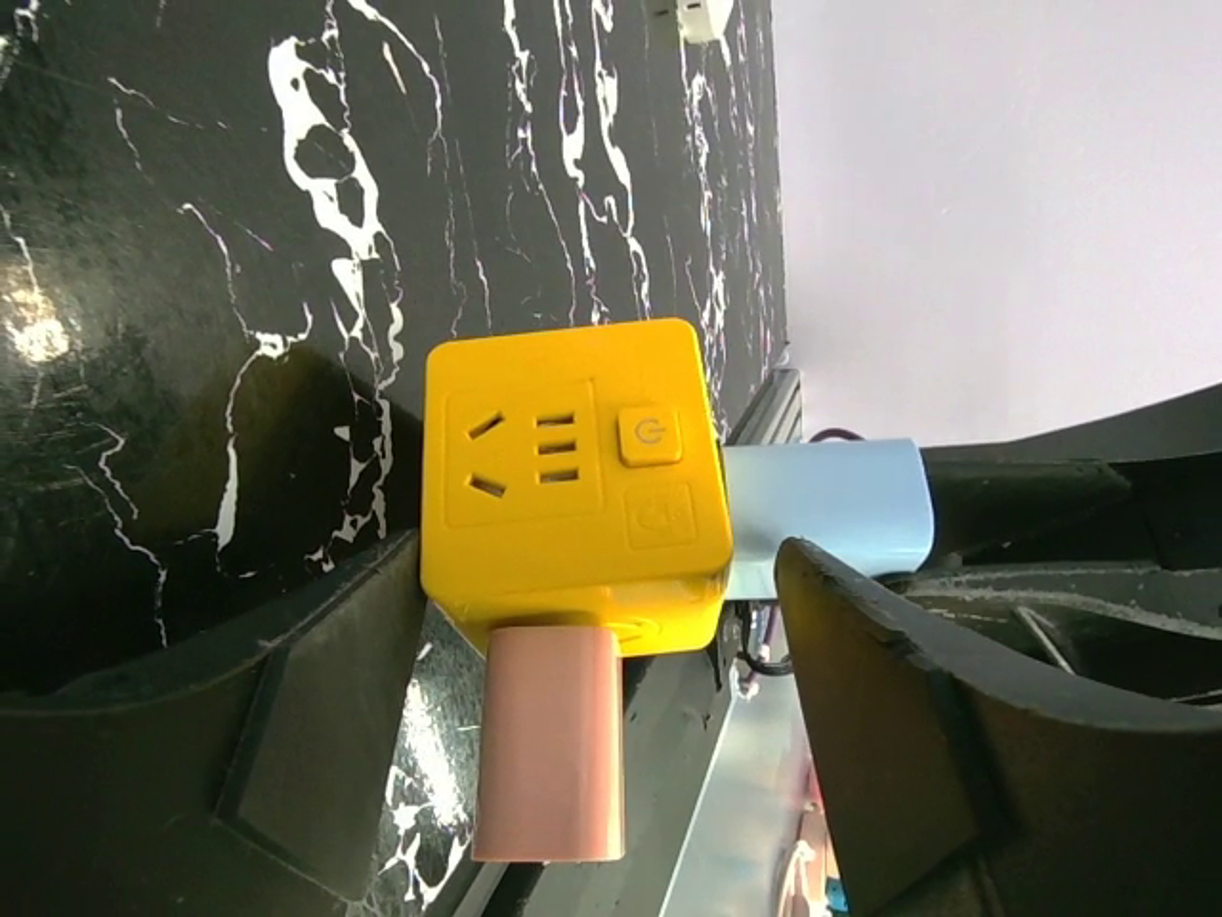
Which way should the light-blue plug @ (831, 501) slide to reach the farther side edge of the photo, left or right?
left

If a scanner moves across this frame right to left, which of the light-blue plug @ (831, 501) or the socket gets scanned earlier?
the light-blue plug

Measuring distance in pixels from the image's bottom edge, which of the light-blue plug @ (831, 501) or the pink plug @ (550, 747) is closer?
the pink plug

